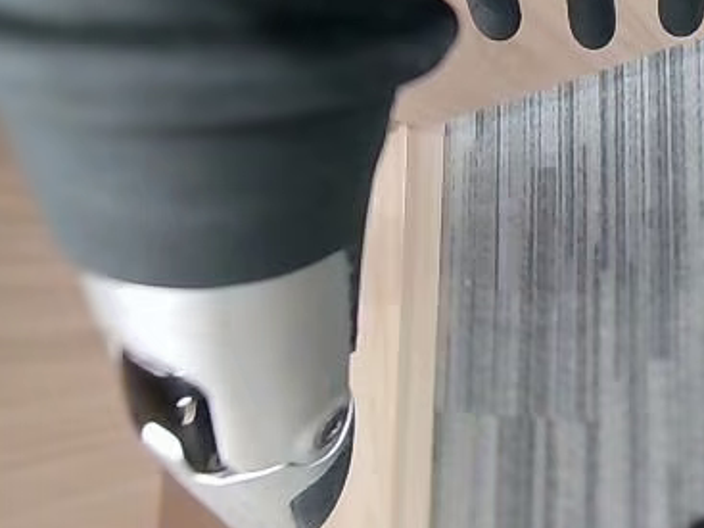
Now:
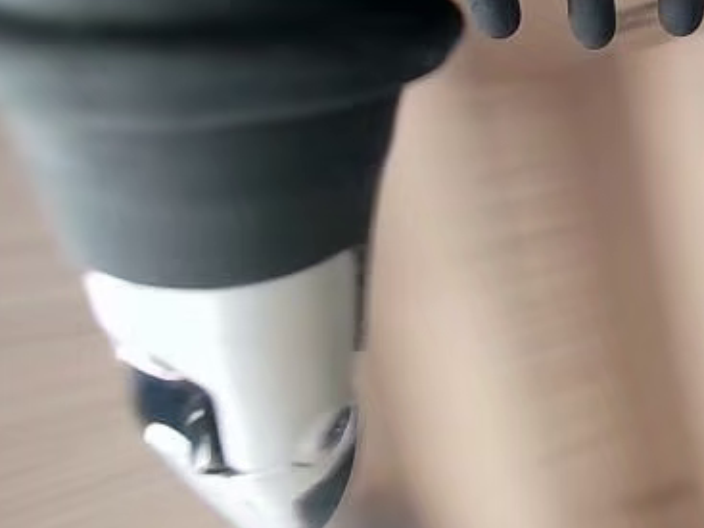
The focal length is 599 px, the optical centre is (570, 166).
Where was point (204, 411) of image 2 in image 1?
on the gripper
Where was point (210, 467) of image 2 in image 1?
on the gripper
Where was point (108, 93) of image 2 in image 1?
on the gripper
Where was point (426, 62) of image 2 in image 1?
on the gripper
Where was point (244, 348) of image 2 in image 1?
on the gripper
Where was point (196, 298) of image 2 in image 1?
on the gripper
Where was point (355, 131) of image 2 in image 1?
on the gripper
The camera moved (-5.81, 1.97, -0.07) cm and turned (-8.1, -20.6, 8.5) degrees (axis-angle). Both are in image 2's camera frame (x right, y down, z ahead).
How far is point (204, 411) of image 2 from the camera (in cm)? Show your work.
Same point in image 1: it moves with the camera, so can't triangulate
Depth by eye ≈ 6.8 cm
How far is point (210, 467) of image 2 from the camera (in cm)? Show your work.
Same point in image 1: it moves with the camera, so can't triangulate
Depth by eye ≈ 7.5 cm
